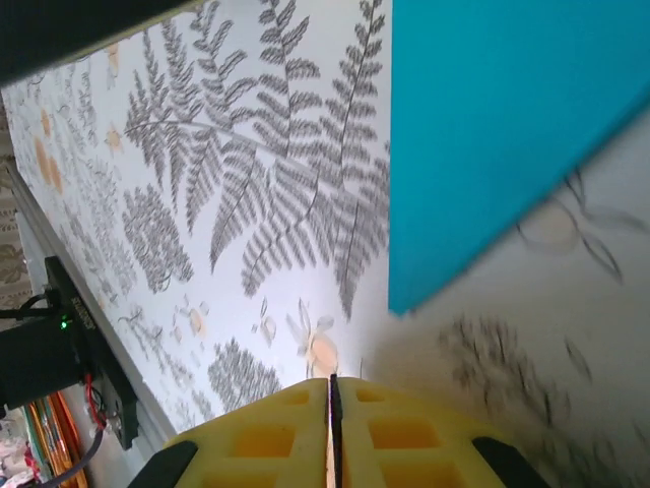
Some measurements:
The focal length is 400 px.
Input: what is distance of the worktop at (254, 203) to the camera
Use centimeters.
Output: ~11.5 cm
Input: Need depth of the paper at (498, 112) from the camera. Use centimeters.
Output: ~6.1 cm
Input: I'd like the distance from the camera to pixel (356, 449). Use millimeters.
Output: ~60 mm
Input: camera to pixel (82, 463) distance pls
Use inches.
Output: ~13.6 in
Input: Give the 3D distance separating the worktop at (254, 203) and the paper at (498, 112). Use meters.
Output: ~0.073 m
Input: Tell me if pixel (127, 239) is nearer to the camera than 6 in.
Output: no
